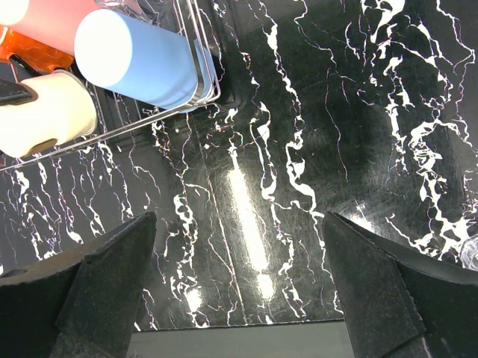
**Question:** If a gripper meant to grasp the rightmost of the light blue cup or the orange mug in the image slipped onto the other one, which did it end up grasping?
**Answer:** the orange mug

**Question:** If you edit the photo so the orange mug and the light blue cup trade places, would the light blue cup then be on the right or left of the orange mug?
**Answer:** left

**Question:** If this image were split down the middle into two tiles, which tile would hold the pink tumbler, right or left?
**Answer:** left

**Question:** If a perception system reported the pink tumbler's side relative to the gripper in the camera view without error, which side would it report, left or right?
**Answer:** left

